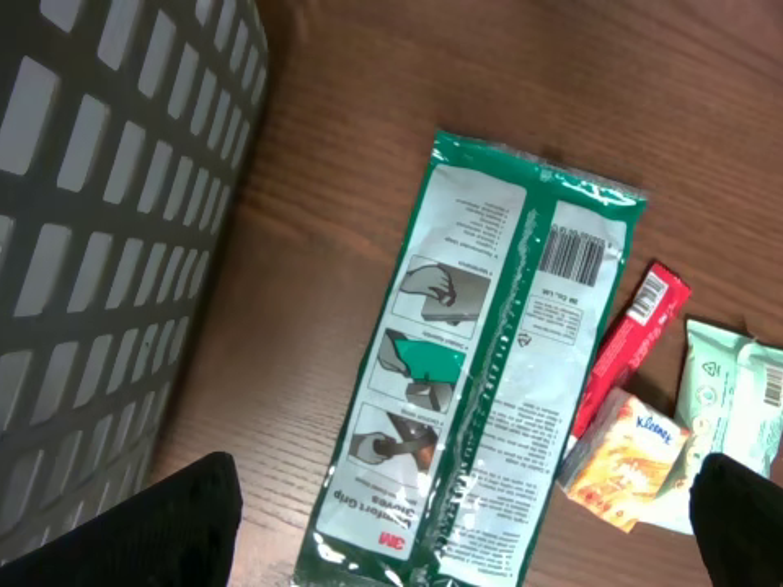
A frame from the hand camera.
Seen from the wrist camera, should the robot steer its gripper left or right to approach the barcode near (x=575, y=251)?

right

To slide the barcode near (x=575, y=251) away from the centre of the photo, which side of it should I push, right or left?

left

